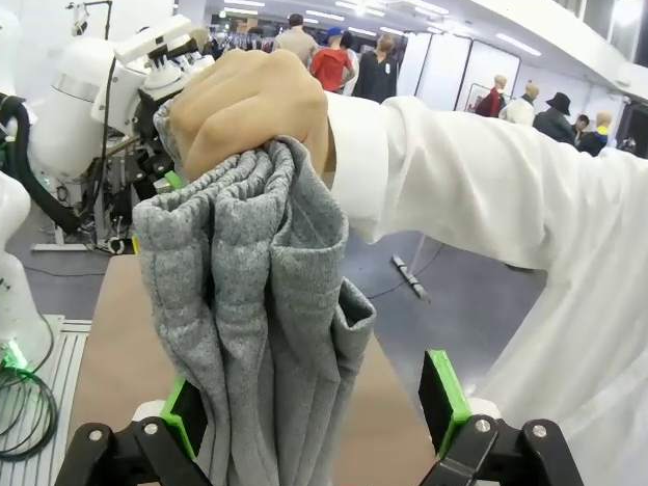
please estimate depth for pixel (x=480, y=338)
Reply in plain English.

Pixel (x=480, y=338) lies at roughly 7.1 ft from the camera.

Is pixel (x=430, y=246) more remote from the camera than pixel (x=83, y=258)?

Yep.

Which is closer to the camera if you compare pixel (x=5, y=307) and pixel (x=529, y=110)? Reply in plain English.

Of pixel (x=5, y=307) and pixel (x=529, y=110), the camera is closer to pixel (x=5, y=307).

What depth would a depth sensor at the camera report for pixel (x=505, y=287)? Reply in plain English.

The distance between the lens and pixel (x=505, y=287) is 9.1 ft.

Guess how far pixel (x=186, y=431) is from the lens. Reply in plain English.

Pixel (x=186, y=431) appears at a camera distance of 0.3 ft.

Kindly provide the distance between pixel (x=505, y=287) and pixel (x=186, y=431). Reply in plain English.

The distance of pixel (x=505, y=287) from pixel (x=186, y=431) is about 10.1 ft.

